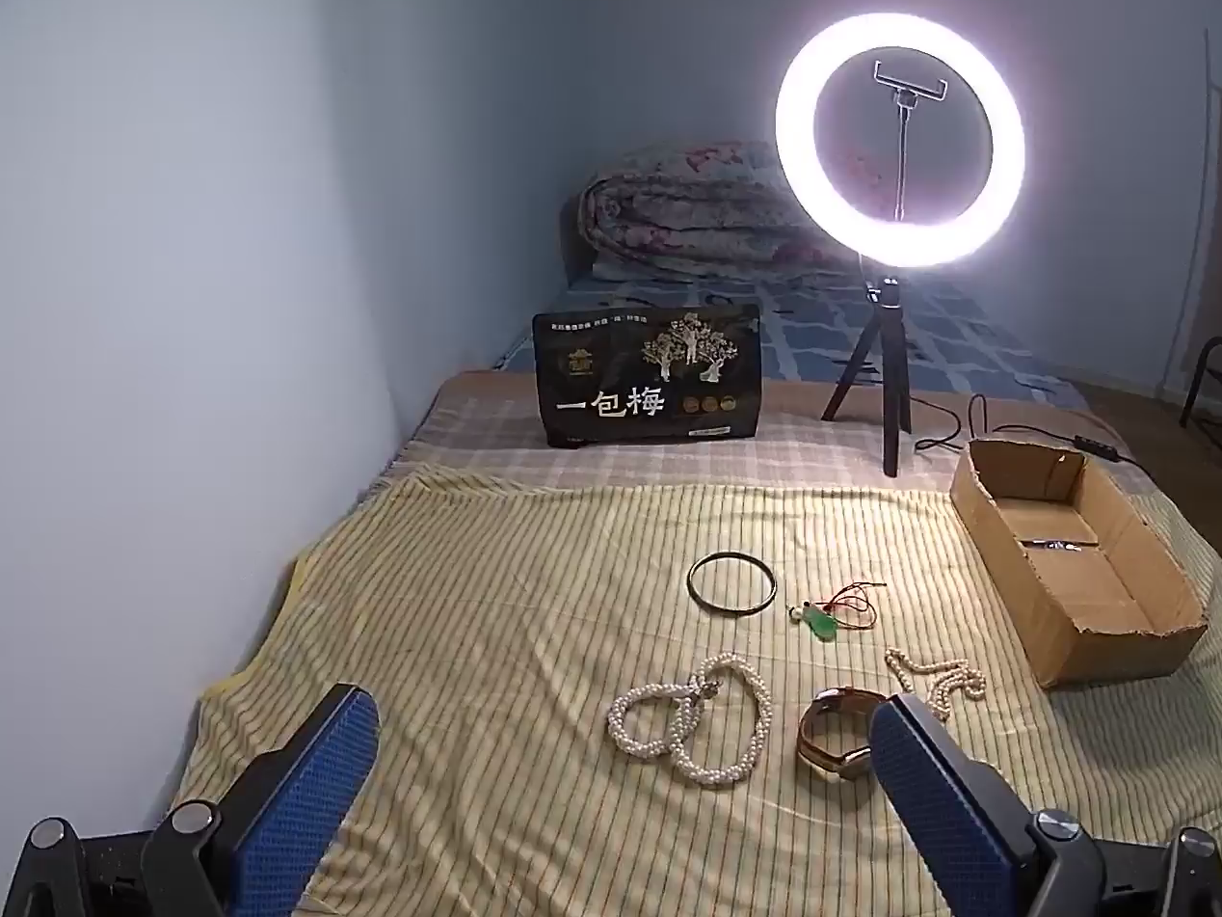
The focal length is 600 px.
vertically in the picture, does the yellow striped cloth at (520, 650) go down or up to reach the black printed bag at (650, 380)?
up
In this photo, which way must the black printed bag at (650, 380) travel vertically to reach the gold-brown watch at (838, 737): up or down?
down
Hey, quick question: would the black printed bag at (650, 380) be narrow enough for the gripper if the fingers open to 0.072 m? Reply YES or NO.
NO
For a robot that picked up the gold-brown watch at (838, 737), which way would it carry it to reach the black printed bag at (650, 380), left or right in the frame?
left
